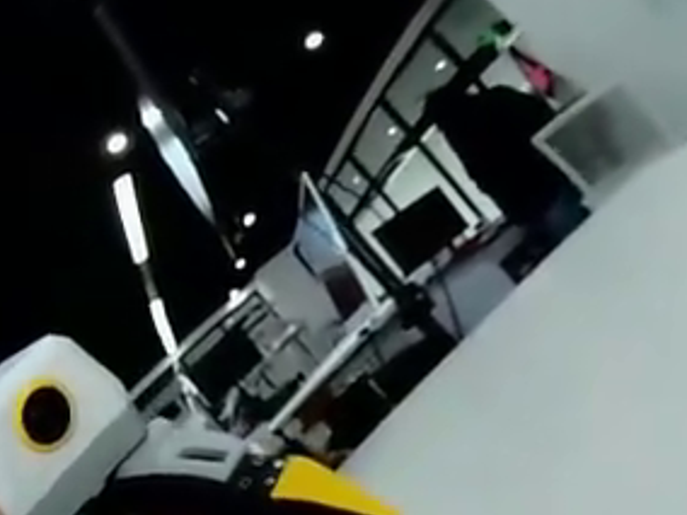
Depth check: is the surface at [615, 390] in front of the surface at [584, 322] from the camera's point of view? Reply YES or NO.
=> YES
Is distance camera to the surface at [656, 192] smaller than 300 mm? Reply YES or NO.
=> NO
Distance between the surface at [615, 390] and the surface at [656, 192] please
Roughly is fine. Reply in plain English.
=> They're about 585 mm apart.
